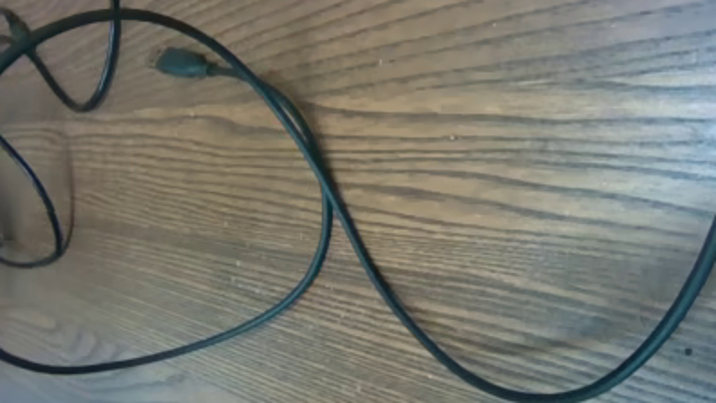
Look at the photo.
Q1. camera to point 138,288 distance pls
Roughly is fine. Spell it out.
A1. thirty-nine centimetres

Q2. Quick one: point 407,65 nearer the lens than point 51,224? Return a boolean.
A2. true

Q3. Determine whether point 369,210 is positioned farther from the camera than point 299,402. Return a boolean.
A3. false

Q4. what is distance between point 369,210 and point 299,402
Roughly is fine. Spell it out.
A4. eleven centimetres

